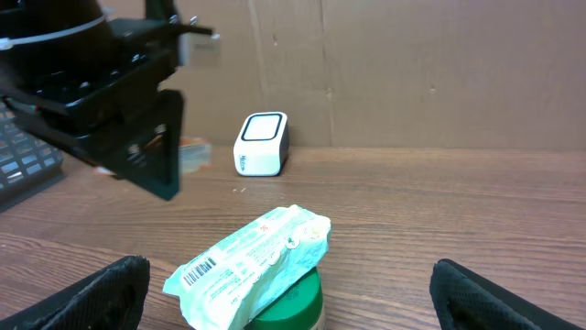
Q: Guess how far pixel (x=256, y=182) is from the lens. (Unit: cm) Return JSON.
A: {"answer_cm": 54.6}
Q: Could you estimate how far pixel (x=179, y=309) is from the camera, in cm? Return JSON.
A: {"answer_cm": 31.5}
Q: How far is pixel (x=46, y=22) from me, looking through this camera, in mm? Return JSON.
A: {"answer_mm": 131}
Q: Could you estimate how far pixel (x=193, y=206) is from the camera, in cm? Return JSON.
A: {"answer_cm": 50.0}
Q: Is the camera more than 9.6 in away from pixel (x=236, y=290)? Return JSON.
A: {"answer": false}
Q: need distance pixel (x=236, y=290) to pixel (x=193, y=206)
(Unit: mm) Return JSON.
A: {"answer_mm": 351}
